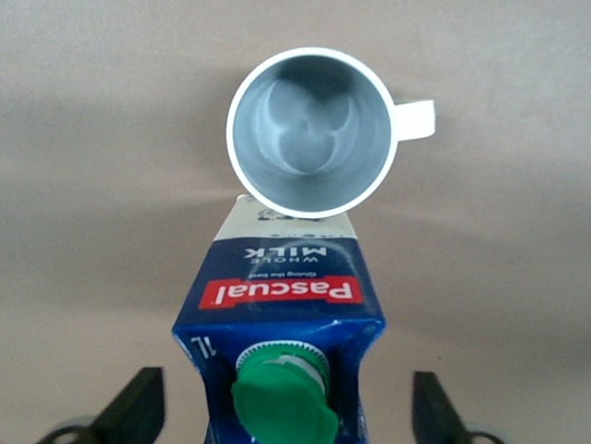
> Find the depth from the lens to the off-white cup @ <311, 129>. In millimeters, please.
~299 millimeters
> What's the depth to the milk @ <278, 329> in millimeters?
~135 millimeters
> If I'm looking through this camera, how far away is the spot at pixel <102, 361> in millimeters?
~360 millimeters
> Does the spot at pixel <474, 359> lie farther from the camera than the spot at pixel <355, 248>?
yes
